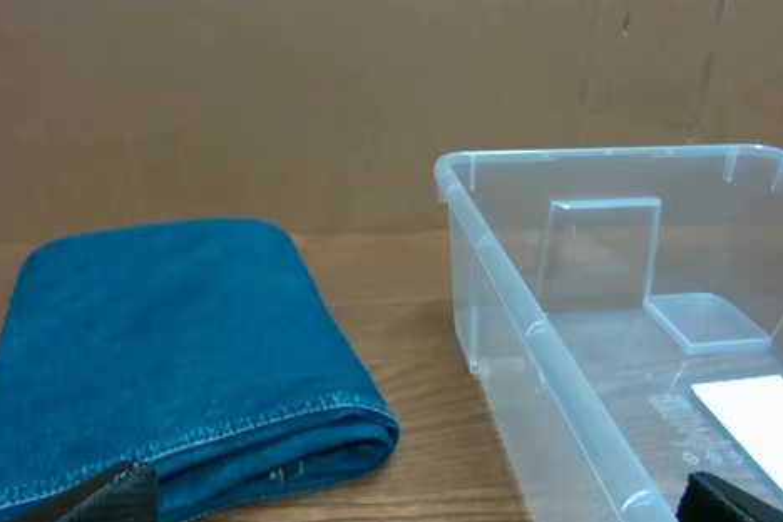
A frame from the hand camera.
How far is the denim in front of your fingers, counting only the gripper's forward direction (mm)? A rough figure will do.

189 millimetres.

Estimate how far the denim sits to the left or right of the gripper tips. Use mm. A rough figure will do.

Left 136 millimetres.

